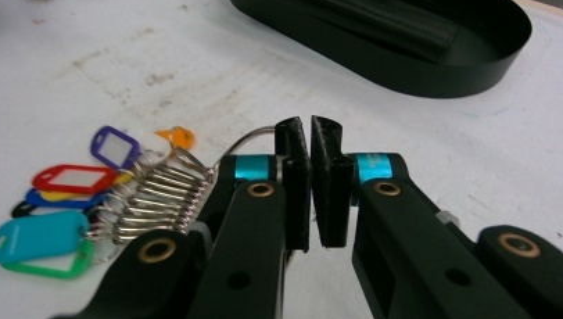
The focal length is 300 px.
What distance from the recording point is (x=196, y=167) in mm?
184

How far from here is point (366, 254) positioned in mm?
77

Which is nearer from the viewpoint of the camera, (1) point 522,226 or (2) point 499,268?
(2) point 499,268

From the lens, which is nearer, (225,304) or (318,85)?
(225,304)

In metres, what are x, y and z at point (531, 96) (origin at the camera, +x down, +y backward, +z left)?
(-0.048, -0.227, -0.190)

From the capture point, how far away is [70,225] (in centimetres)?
15.1

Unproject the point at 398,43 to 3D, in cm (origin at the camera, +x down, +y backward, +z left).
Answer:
(-7.9, -20.5, -8.0)

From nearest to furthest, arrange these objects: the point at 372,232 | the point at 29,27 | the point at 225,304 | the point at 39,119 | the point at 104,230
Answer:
the point at 225,304
the point at 372,232
the point at 104,230
the point at 39,119
the point at 29,27

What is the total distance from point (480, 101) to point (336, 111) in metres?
0.110

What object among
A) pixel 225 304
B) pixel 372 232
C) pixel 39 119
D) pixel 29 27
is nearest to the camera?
pixel 225 304

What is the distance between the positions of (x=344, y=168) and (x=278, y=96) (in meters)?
0.150

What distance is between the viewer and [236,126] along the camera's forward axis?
8.06 inches

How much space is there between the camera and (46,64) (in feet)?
0.808

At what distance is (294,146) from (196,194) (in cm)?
9.3

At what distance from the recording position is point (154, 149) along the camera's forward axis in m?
0.192

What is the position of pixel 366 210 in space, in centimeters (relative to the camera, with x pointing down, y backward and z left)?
(1.2, -7.4, -2.1)

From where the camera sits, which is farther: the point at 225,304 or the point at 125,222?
the point at 125,222

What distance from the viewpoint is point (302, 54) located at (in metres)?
0.256

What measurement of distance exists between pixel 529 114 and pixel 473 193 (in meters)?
0.094

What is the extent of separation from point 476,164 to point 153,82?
23.4cm

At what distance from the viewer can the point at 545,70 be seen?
0.248 metres

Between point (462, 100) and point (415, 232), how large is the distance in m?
0.204

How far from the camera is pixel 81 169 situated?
0.181 meters
